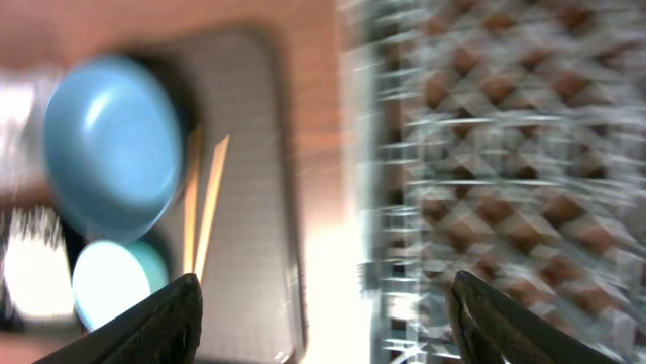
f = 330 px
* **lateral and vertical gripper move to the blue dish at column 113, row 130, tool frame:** 26.8cm to the left, 4.4cm down
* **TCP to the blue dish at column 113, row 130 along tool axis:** 33.3cm
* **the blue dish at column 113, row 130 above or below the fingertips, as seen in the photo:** above
